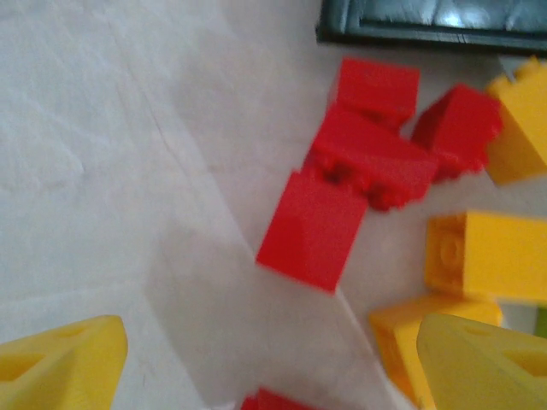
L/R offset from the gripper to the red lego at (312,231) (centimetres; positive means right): +1.6
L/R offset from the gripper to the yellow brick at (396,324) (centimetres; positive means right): +4.9
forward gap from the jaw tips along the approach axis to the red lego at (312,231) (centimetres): 4.0
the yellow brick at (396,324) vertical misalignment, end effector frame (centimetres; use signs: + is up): -2.6
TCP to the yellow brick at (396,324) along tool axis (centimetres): 2.9
